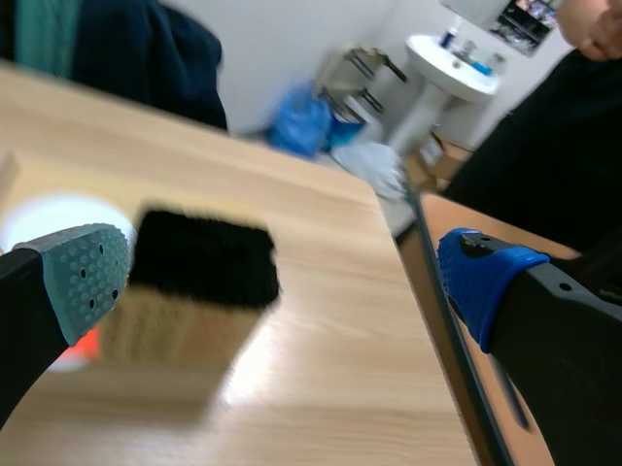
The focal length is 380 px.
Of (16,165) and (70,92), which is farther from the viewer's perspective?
(70,92)

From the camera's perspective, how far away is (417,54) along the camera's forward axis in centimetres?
203.7

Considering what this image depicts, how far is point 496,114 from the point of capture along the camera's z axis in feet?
7.727

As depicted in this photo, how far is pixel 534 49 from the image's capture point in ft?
7.112

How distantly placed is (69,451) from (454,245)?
0.924 feet

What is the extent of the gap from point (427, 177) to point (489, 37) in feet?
2.857

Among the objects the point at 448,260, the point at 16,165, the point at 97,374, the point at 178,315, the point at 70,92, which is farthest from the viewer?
the point at 70,92

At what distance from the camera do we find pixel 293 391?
1.115ft

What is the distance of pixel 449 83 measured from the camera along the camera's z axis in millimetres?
2035

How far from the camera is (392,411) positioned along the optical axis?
0.368 meters

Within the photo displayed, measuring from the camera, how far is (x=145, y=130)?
19.89 inches

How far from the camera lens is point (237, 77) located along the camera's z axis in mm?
1663

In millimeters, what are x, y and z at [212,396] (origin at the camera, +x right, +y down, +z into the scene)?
(-85, 135, 306)

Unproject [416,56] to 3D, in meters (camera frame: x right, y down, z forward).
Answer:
(0.537, -0.943, 2.044)

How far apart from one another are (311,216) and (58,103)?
0.350 m

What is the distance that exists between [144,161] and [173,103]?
190 millimetres

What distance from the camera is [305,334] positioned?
1.268 ft

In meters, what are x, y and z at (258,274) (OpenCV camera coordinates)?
(-0.041, 0.031, 0.267)

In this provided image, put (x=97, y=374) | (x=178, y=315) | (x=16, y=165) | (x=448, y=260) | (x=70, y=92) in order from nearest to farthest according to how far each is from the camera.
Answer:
(x=448, y=260)
(x=178, y=315)
(x=97, y=374)
(x=16, y=165)
(x=70, y=92)

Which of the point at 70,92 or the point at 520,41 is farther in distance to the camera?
the point at 520,41

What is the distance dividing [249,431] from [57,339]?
0.254 metres

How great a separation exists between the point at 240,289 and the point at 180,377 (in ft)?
0.360

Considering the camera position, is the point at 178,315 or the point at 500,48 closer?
the point at 178,315
